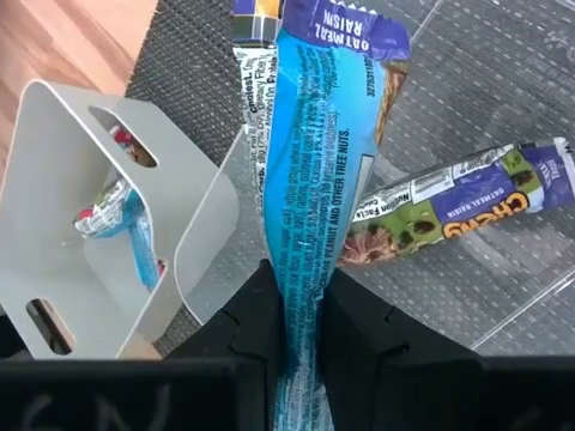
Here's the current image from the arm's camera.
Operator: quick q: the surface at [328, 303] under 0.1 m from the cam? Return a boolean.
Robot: true
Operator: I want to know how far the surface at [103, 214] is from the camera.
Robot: The camera is 0.272 m from the surface at [103, 214].
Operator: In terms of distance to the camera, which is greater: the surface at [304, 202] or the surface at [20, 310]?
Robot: the surface at [20, 310]
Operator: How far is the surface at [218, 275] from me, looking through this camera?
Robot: Roughly 0.203 m.
